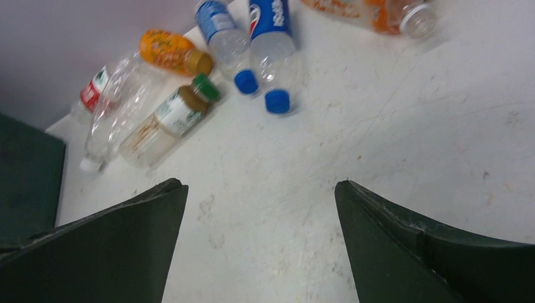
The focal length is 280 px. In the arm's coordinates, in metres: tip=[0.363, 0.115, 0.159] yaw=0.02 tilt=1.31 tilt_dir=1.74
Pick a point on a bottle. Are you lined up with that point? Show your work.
Bottle: at (154, 137)
Spot straight below the gripper: (336, 221)
Gap right in the picture ≈ -0.239 m
Gap up in the picture ≈ 0.131 m
Picture right, in the arm's axes = (cos(yaw), sin(yaw)) = (cos(0.02), sin(0.02)) = (1.000, 0.020)
Picture up, in the arm's axes = (-sin(yaw), cos(yaw)) = (-0.020, 1.000)
Move = gap right * picture right + gap up * picture up = -0.239 * (1.000, 0.020) + 0.131 * (-0.020, 1.000) = (-0.242, 0.126) m
New position = tip + move = (0.363, 0.115) + (-0.242, 0.126) = (0.121, 0.241) m
Length of the move = sqrt((-0.242)^2 + 0.126^2) = 0.273 m
Lined up (within 0.02 m)? 0.273 >= 0.02, so no
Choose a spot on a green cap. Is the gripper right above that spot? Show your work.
Green cap: at (207, 88)
Spot straight below the gripper: (336, 221)
Gap right in the picture ≈ -0.152 m
Gap up in the picture ≈ 0.188 m
Picture right, in the arm's axes = (cos(yaw), sin(yaw)) = (cos(0.02), sin(0.02)) = (1.000, 0.020)
Picture up, in the arm's axes = (-sin(yaw), cos(yaw)) = (-0.020, 1.000)
Move = gap right * picture right + gap up * picture up = -0.152 * (1.000, 0.020) + 0.188 * (-0.020, 1.000) = (-0.156, 0.185) m
New position = tip + move = (0.363, 0.115) + (-0.156, 0.185) = (0.207, 0.300) m
Length of the move = sqrt((-0.156)^2 + 0.185^2) = 0.242 m
Lined up (within 0.02 m)? 0.242 >= 0.02, so no
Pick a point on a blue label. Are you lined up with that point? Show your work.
Blue label: at (274, 12)
Spot straight below the gripper: (336, 221)
Gap right in the picture ≈ -0.039 m
Gap up in the picture ≈ 0.256 m
Picture right, in the arm's axes = (cos(yaw), sin(yaw)) = (cos(0.02), sin(0.02)) = (1.000, 0.020)
Picture up, in the arm's axes = (-sin(yaw), cos(yaw)) = (-0.020, 1.000)
Move = gap right * picture right + gap up * picture up = -0.039 * (1.000, 0.020) + 0.256 * (-0.020, 1.000) = (-0.044, 0.255) m
New position = tip + move = (0.363, 0.115) + (-0.044, 0.255) = (0.319, 0.370) m
Length of the move = sqrt((-0.044)^2 + 0.255^2) = 0.259 m
Lined up (within 0.02 m)? 0.259 >= 0.02, so no
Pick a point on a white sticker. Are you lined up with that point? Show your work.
White sticker: at (177, 117)
Spot straight below the gripper: (336, 221)
Gap right in the picture ≈ -0.198 m
Gap up in the picture ≈ 0.153 m
Picture right, in the arm's axes = (cos(yaw), sin(yaw)) = (cos(0.02), sin(0.02)) = (1.000, 0.020)
Picture up, in the arm's axes = (-sin(yaw), cos(yaw)) = (-0.020, 1.000)
Move = gap right * picture right + gap up * picture up = -0.198 * (1.000, 0.020) + 0.153 * (-0.020, 1.000) = (-0.201, 0.149) m
New position = tip + move = (0.363, 0.115) + (-0.201, 0.149) = (0.162, 0.264) m
Length of the move = sqrt((-0.201)^2 + 0.149^2) = 0.250 m
Lined up (within 0.02 m)? 0.250 >= 0.02, so no
